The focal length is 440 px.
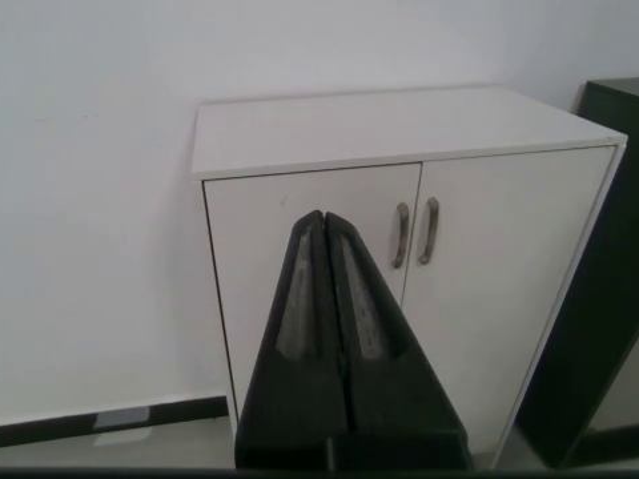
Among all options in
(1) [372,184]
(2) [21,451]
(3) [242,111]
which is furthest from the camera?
(2) [21,451]

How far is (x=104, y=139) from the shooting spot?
0.66 meters

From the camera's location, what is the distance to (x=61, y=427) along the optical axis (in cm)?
96.1

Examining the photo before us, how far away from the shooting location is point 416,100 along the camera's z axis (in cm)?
67.6

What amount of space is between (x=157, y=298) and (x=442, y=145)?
0.60 metres

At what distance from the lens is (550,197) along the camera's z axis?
57.7cm

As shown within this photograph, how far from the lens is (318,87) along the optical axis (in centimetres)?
68.6

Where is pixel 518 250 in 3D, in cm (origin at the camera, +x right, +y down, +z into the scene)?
(27.5, 1.6, 62.2)

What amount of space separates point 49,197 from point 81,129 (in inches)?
5.29

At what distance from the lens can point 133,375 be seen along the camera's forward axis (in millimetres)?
939

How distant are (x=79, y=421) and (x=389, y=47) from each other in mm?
1021

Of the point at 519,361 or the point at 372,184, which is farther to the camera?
the point at 519,361

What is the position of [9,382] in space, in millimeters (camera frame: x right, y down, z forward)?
(-665, 308, 877)

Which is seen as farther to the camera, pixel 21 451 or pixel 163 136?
pixel 21 451

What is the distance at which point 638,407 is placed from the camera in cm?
88.1

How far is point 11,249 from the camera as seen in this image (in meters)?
0.71

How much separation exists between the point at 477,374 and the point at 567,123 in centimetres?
43.3

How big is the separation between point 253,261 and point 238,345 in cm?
13.7

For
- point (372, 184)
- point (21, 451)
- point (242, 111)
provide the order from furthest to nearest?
point (21, 451) > point (242, 111) > point (372, 184)

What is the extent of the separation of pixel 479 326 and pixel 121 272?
0.63m

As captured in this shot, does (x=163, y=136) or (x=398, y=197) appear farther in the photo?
(x=163, y=136)

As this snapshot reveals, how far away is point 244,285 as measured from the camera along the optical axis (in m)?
0.56

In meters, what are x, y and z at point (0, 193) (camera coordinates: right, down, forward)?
(-0.515, -0.074, 0.663)
